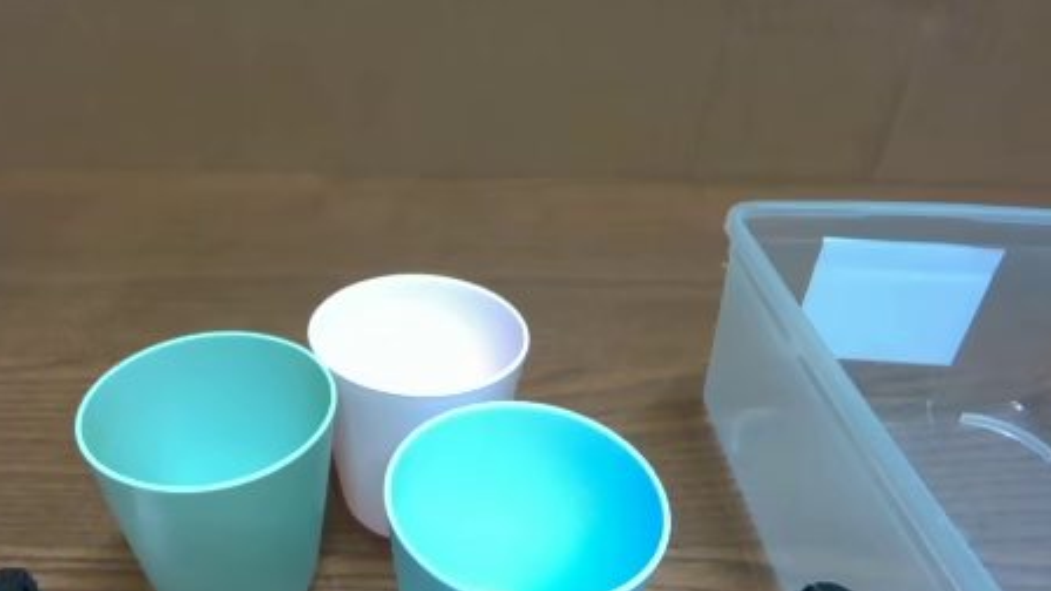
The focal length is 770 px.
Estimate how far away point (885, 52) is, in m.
0.546
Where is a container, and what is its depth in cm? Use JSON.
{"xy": [939, 376], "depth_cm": 36.7}
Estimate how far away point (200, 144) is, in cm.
57.4
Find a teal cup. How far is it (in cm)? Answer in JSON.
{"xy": [202, 418], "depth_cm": 27.7}
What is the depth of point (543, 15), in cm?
52.6
